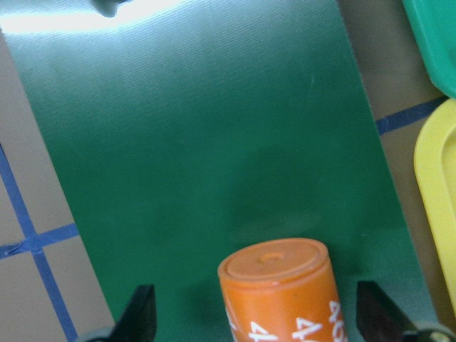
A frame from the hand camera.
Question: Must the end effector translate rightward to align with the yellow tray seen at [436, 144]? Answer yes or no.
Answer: Yes.

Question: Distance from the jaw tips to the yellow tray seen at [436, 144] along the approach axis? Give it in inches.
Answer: I'd say 1.0 inches.

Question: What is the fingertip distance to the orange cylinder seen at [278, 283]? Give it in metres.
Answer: It's 0.044 metres.

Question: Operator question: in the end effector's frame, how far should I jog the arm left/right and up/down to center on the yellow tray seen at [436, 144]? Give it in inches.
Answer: It's 3.9 inches right and 2.7 inches up in the gripper's frame.

